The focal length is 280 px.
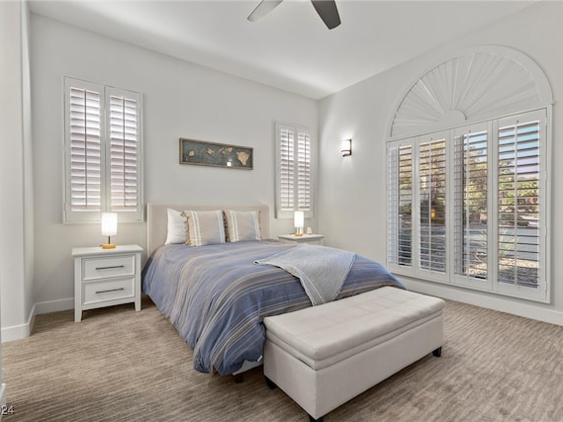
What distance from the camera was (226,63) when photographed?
3.92 m

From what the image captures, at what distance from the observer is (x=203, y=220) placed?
3.38m

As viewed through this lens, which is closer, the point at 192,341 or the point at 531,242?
the point at 192,341

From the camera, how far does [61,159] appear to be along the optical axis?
9.83 ft

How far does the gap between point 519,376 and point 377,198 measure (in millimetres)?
2732

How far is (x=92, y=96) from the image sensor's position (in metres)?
3.16

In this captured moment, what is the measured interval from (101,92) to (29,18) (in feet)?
2.88

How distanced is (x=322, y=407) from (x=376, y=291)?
110 cm

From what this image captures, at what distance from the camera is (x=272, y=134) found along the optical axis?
4701 millimetres

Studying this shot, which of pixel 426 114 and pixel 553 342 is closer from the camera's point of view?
pixel 553 342

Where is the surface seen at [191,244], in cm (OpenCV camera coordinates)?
(-105, 39, 327)

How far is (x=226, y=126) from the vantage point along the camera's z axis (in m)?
4.20

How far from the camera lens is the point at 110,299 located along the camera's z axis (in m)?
2.85

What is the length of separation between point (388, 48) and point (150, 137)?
320cm

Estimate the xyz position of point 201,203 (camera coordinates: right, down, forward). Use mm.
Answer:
(-1127, -111, 3959)

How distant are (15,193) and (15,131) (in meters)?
0.52

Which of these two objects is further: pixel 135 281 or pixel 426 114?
pixel 426 114

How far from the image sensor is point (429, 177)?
12.1 ft

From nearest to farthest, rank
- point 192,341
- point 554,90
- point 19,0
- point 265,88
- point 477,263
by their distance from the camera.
point 192,341 → point 19,0 → point 554,90 → point 477,263 → point 265,88

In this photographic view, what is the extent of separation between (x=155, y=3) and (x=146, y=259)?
9.09 ft

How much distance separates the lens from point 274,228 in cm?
477

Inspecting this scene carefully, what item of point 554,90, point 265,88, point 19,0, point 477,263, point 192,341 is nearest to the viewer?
point 192,341

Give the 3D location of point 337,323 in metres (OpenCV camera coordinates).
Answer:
(0.33, 0.67, 1.69)
